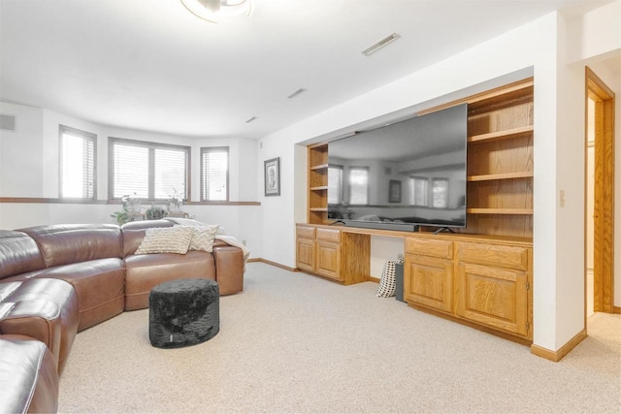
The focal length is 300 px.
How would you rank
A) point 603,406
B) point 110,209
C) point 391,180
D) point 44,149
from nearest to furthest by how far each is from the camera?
point 603,406 → point 391,180 → point 44,149 → point 110,209

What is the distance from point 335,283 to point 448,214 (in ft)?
6.48

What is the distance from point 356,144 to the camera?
3.95 m

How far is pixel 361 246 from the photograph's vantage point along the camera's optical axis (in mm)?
4305

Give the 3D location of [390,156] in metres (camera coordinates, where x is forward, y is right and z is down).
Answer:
(3.44, 0.91, -0.57)

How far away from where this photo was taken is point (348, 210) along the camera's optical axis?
4.12 meters

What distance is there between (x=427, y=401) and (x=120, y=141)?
602 cm

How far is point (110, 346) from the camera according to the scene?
2.27 m

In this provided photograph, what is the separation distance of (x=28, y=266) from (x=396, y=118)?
395 centimetres

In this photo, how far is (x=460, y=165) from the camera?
2.72 m

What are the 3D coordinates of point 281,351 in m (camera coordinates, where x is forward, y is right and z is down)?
(2.19, -0.21, 1.04)

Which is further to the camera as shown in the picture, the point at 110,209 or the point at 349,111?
the point at 110,209

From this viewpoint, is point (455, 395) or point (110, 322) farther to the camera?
point (110, 322)

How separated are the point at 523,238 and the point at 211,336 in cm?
266

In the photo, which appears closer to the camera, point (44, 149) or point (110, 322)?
point (110, 322)

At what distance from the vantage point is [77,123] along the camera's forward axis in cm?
482

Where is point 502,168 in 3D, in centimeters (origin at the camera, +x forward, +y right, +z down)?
(279, 176, -36)

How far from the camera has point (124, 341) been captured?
92.9 inches

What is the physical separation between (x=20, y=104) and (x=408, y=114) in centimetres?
512

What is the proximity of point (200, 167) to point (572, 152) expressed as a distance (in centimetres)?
575

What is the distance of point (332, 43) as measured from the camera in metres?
2.56

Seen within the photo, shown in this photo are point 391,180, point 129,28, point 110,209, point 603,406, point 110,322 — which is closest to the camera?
point 603,406

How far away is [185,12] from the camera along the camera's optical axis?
215cm
